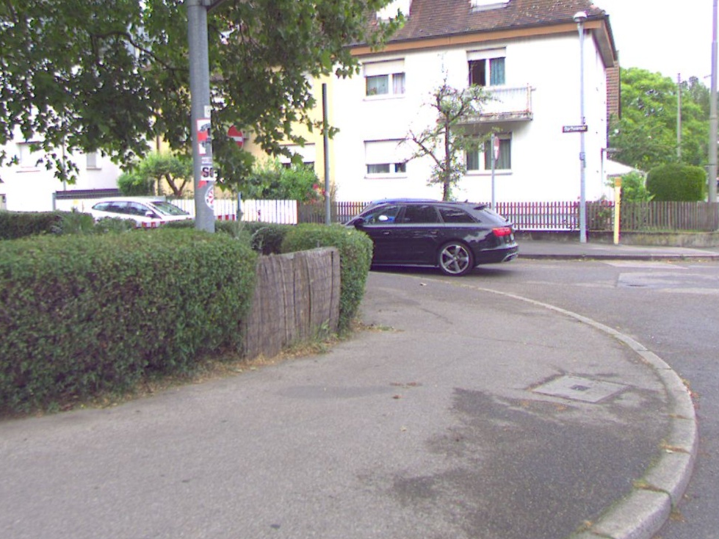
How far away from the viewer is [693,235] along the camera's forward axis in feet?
71.6

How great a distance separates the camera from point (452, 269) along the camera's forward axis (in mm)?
15151

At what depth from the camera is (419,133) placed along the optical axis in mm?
27189

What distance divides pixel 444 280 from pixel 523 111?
13832 mm

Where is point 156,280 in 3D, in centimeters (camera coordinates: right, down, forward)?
(-136, 8, 476)

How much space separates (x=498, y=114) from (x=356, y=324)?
18.6 meters

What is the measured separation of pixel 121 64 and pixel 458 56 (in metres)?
18.7

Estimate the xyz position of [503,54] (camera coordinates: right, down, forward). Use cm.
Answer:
(491, -722, 2632)

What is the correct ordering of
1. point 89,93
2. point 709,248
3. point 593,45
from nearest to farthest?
point 89,93
point 709,248
point 593,45

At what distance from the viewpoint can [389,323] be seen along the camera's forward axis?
8.19 metres

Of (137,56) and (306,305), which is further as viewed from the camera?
(137,56)

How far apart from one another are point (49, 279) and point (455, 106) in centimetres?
2027

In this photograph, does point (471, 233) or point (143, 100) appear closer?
point (143, 100)

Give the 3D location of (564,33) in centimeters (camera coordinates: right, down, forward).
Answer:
(664, -753, 2525)

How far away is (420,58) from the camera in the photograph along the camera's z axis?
1057 inches

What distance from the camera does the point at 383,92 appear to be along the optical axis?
27632mm

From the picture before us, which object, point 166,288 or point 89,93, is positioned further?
point 89,93

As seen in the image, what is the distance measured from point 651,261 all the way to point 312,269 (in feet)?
44.5

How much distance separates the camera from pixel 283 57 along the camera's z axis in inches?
337

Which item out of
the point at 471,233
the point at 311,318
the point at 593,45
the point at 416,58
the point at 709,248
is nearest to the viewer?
the point at 311,318

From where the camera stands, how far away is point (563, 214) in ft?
85.2

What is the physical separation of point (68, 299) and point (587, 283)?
36.3ft

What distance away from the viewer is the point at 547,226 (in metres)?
26.2
